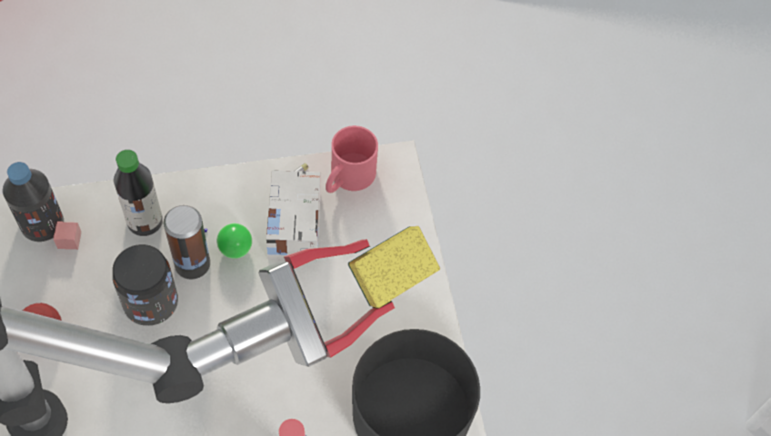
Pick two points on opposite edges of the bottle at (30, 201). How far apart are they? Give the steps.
Real size ≈ 6.4 cm
Edge pixels: (11, 211), (52, 191)
Size in pixels = √((52 − 11)² + (211 − 191)²) = 46 px
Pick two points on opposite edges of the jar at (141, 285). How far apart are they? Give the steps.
Real size ≈ 7.6 cm
Edge pixels: (117, 294), (172, 276)
Size in pixels = √((172 − 117)² + (294 − 276)²) = 58 px
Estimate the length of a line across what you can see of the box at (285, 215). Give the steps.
Real size ≈ 7.3 cm
Edge pixels: (268, 214), (318, 217)
Size in pixels = √((318 − 268)² + (217 − 214)²) = 50 px
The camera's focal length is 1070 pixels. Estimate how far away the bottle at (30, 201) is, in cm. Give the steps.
Depth = focal length × real size ÷ size in pixels = 1070 × 6.4 ÷ 46 = 148.9 cm
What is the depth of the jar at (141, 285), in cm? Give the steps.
Depth = focal length × real size ÷ size in pixels = 1070 × 7.6 ÷ 58 = 140.2 cm
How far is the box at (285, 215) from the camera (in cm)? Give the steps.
Depth = focal length × real size ÷ size in pixels = 1070 × 7.3 ÷ 50 = 156.2 cm
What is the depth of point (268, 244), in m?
1.560
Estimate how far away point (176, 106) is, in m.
2.778
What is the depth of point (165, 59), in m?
2.852
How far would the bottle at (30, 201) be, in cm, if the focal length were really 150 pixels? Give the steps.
Depth = focal length × real size ÷ size in pixels = 150 × 6.4 ÷ 46 = 20.9 cm
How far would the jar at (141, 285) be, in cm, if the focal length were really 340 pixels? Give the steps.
Depth = focal length × real size ÷ size in pixels = 340 × 7.6 ÷ 58 = 44.6 cm
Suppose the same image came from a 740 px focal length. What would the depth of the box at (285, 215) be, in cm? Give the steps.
Depth = focal length × real size ÷ size in pixels = 740 × 7.3 ÷ 50 = 108.0 cm
